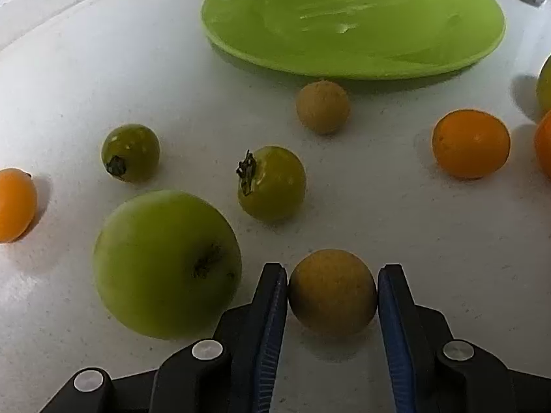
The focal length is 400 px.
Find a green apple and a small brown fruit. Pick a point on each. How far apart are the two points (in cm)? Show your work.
Green apple: pixel (167, 259), depth ~ 10.5 cm
Small brown fruit: pixel (323, 106), depth ~ 18.5 cm
Gap in the image plane ~ 7.0 cm
Depth gap = 18.5 - 10.5 = 8.0 cm
Distance = sqrt(gap in the image plane**2 + depth gap**2) = sqrt(7.0**2 + 8.0**2) = 10.6 cm
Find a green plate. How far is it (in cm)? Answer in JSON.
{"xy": [334, 15], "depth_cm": 28.1}
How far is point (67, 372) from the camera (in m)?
0.114
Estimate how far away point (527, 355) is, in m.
0.123
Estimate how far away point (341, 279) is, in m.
0.113
